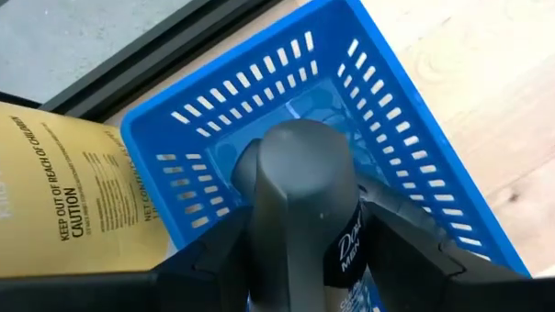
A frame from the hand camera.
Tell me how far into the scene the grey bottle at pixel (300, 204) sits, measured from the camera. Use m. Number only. 0.069
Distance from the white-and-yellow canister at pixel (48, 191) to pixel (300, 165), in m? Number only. 0.079
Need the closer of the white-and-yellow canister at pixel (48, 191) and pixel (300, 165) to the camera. pixel (300, 165)
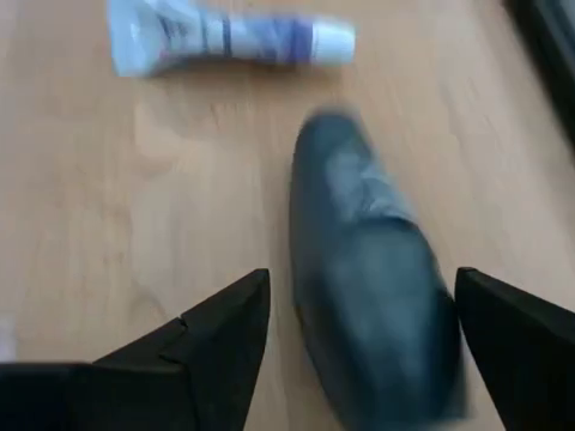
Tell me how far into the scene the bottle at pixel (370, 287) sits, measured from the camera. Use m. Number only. 0.098
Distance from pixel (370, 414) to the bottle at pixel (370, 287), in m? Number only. 0.030
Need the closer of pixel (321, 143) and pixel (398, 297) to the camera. pixel (398, 297)
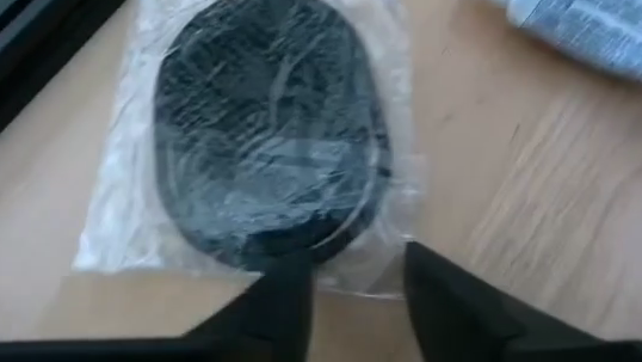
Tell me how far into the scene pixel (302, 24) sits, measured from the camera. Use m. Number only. 0.128
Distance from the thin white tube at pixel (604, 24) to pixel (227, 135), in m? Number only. 0.112
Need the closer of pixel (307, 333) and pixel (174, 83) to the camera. pixel (307, 333)
